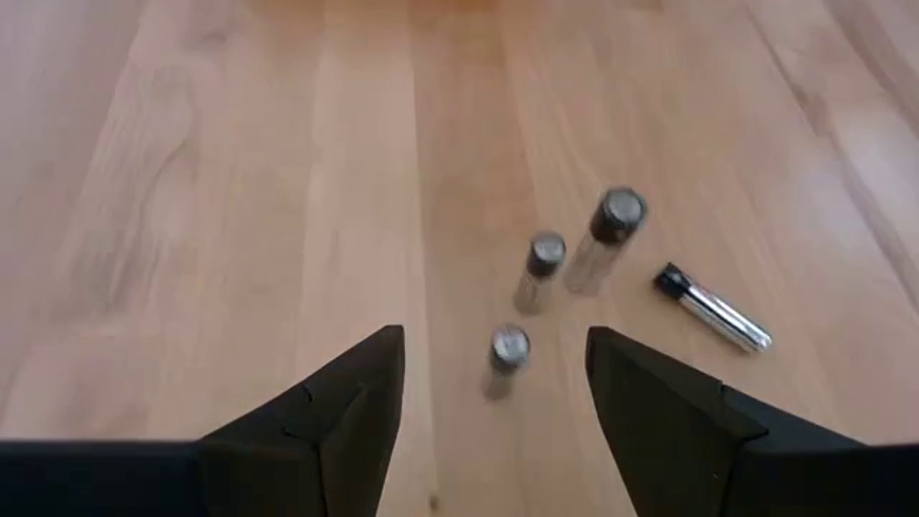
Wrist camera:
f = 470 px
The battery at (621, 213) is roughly 1.2 cm across.
